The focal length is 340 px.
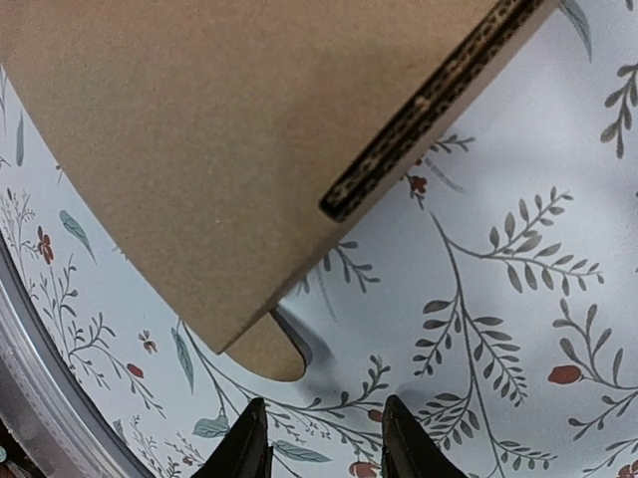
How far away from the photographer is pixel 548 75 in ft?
0.197

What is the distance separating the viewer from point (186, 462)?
0.146m

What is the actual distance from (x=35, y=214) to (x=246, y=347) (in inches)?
5.29

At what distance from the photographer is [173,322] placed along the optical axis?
114 mm

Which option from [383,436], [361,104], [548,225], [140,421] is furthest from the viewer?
[140,421]

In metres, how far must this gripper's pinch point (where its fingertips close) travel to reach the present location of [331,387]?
0.009

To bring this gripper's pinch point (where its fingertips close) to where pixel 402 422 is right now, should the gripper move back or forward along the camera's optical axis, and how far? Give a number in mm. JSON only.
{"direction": "back", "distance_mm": 19}

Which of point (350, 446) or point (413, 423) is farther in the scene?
point (350, 446)

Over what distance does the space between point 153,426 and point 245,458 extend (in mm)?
119

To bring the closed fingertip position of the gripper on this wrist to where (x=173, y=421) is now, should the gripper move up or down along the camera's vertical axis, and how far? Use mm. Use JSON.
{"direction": "down", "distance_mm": 35}

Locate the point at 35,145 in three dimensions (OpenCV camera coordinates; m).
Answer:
(-0.137, -0.044, 0.119)

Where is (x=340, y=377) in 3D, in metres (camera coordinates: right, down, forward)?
(0.006, 0.043, 0.098)

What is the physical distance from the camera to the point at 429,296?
83mm

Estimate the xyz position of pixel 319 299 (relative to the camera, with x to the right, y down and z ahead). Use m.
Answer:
(0.000, 0.017, 0.093)

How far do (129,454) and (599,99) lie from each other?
1.049ft

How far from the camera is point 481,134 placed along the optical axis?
0.069 metres

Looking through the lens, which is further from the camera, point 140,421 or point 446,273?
point 140,421

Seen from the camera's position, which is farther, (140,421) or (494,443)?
(140,421)

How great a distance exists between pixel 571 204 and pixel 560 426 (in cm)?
7.4

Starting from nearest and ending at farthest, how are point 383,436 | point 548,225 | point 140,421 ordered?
point 548,225 < point 383,436 < point 140,421

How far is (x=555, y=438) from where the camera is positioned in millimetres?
82

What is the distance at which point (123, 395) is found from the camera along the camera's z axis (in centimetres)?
14.6

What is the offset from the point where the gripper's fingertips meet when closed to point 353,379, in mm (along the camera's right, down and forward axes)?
(9, -9, 4)

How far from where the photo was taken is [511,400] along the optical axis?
0.083 meters

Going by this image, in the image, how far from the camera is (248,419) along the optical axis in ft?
0.255

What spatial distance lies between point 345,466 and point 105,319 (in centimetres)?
12.0

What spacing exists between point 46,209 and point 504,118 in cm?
18.4
